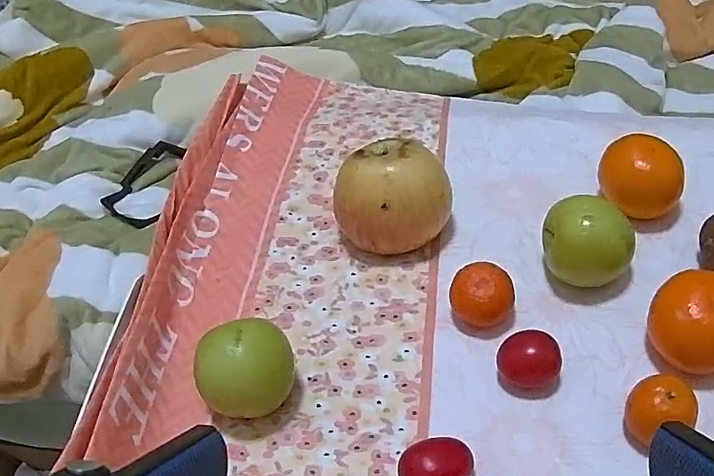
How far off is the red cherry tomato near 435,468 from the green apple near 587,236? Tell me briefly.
Close to 155 mm.
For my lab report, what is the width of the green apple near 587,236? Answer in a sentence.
It measures about 53 mm.
